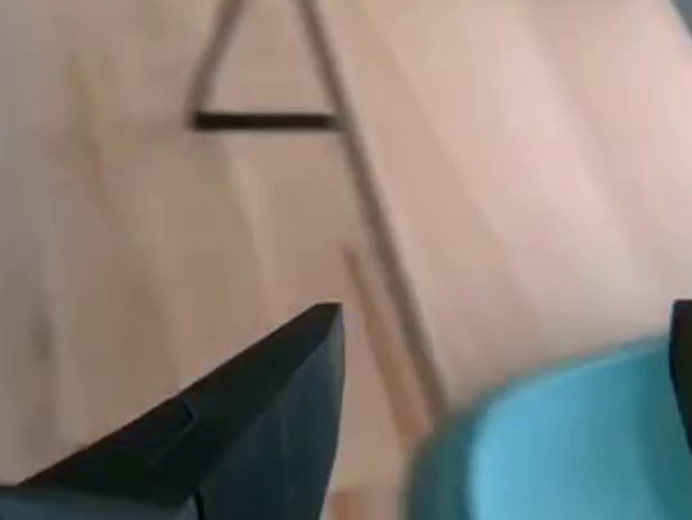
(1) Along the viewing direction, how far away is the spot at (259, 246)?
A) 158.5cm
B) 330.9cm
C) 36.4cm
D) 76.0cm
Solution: C
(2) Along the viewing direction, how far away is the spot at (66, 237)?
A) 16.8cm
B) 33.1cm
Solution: B
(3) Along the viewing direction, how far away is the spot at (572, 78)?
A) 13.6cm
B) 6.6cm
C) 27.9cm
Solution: C
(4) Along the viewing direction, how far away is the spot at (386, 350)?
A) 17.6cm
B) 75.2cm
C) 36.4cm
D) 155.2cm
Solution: C
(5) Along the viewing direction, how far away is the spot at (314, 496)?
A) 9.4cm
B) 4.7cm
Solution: A
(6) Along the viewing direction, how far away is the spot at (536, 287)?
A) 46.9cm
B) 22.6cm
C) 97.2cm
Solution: B
